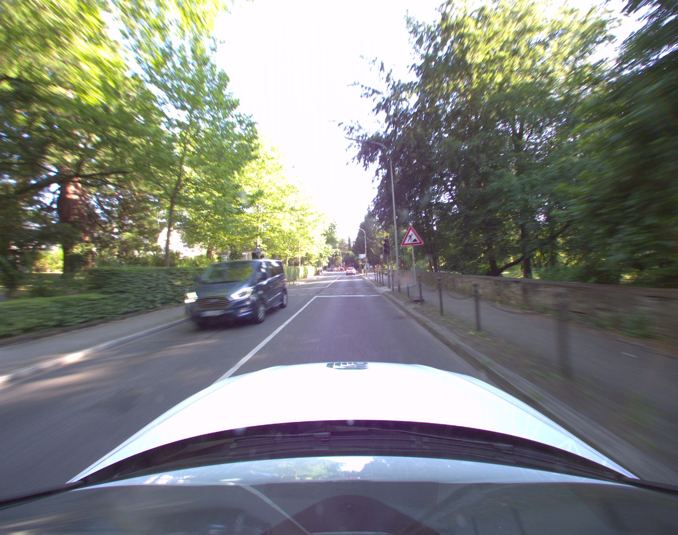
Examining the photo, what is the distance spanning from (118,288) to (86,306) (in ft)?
3.54

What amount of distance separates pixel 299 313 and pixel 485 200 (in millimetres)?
10894

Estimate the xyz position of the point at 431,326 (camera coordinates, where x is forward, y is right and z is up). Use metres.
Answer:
(6.09, 2.10, -1.43)

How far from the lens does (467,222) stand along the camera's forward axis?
12801 millimetres

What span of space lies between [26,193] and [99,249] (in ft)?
51.9

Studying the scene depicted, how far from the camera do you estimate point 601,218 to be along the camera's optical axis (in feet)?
18.6

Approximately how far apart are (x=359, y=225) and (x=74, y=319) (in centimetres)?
7033

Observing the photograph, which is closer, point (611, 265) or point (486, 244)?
point (611, 265)

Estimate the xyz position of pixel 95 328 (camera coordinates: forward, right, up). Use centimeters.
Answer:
(748, -731, -182)

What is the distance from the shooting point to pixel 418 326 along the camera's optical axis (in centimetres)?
662

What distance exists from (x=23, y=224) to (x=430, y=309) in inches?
871

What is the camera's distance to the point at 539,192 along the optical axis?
10.0 meters

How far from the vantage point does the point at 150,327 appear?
7.44 m

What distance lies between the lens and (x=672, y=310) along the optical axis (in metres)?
3.78

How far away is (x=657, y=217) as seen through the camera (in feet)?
15.4

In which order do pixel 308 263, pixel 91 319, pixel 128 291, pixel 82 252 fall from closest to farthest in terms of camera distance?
pixel 91 319, pixel 128 291, pixel 82 252, pixel 308 263

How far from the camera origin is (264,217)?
27022 millimetres

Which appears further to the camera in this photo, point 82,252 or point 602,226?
point 82,252

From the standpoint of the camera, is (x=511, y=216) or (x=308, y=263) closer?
(x=511, y=216)

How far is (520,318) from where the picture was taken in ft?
19.6

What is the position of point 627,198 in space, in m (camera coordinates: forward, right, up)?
(5.04, 5.65, 1.34)

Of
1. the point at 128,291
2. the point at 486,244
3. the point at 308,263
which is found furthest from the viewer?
the point at 308,263

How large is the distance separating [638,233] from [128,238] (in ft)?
90.8
